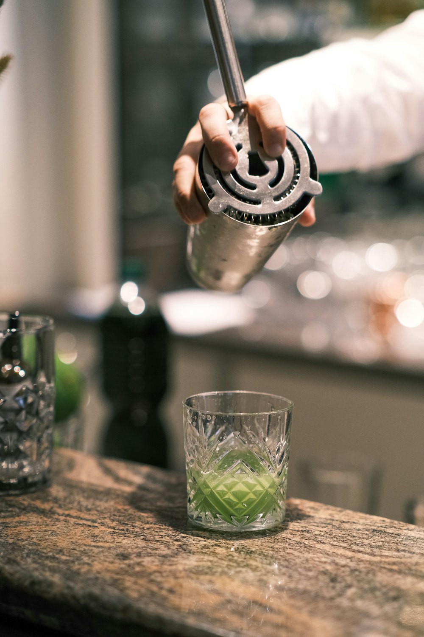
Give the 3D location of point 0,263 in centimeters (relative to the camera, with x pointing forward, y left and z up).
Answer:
(269, 76, 19)

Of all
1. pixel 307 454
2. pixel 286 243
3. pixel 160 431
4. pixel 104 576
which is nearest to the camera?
pixel 104 576

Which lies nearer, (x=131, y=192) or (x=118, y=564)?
(x=118, y=564)

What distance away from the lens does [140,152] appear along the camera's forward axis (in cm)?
276

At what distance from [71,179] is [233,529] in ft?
7.22

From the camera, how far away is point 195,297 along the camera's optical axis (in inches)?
96.1

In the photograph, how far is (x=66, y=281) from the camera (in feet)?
8.88

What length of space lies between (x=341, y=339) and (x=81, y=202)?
3.87ft

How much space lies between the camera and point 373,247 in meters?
2.18

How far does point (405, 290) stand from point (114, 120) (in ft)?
4.10

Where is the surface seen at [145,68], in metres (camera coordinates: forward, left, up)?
(2.69, 0.24, 0.90)

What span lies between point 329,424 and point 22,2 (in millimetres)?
1746

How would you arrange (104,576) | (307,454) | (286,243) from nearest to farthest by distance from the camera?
1. (104,576)
2. (307,454)
3. (286,243)

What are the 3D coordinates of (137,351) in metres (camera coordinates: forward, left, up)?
(1.18, 0.12, -0.05)

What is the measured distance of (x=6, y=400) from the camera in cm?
67

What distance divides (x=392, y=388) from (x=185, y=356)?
57 centimetres

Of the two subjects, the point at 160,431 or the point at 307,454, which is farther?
the point at 307,454

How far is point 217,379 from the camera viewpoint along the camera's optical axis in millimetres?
1973

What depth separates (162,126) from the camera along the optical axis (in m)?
2.82

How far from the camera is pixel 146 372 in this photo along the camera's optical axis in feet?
3.84

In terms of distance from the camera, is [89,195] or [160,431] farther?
[89,195]

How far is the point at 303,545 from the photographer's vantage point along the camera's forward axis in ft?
1.83

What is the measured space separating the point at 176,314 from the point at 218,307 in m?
0.13
